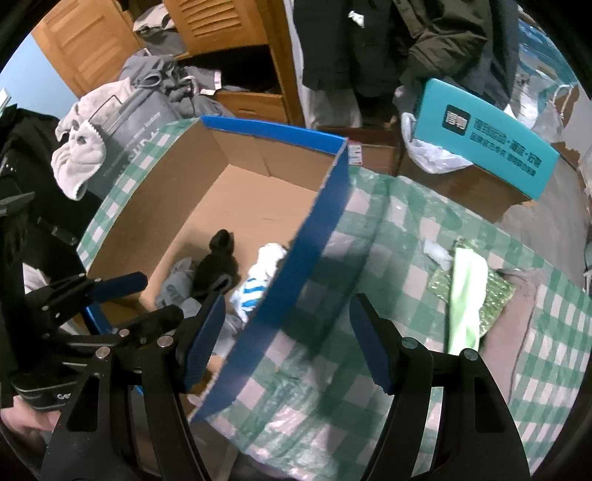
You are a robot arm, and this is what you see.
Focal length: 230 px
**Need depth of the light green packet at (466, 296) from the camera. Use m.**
Close to 0.187 meters.

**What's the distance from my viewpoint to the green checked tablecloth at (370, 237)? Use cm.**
Its depth is about 25.7 centimeters.

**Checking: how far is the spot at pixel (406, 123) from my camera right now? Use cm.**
The spot at pixel (406, 123) sits about 37.6 centimeters away.

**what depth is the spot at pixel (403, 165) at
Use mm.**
Maybe 540 millimeters.

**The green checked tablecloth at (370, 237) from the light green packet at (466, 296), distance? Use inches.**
Close to 5.4 inches.

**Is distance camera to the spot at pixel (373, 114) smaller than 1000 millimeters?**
yes

